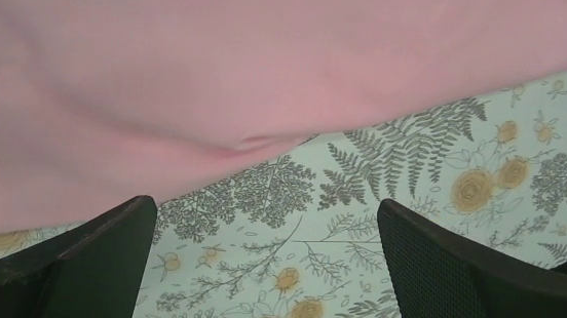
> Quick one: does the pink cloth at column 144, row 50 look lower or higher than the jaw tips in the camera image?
Higher.
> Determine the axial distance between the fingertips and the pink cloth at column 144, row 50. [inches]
5.4 inches.
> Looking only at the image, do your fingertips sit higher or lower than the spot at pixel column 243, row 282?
Higher.
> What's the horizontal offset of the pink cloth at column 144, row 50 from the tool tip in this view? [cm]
Left by 7.9 centimeters.
